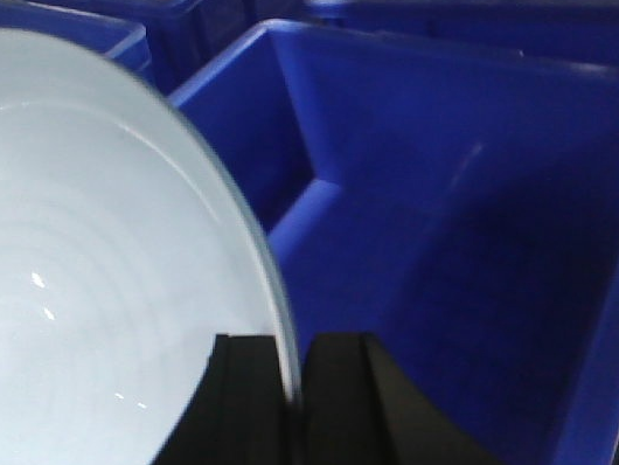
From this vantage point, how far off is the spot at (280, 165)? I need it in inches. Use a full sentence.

From the viewpoint of this photo, the spot at (280, 165) is 23.1 inches away.

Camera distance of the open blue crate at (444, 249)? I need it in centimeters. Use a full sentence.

Looking through the camera, the open blue crate at (444, 249) is about 52.2 centimeters away.

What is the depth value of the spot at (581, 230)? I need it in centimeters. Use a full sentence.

In camera coordinates, the spot at (581, 230) has a depth of 47.0 centimeters.

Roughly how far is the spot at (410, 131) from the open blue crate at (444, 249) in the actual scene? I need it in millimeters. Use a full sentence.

The distance of the spot at (410, 131) from the open blue crate at (444, 249) is about 110 millimeters.

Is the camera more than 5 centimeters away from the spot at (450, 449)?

yes

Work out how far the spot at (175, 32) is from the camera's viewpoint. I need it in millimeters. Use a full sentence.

Along the camera's viewing axis, the spot at (175, 32) is 626 millimeters out.

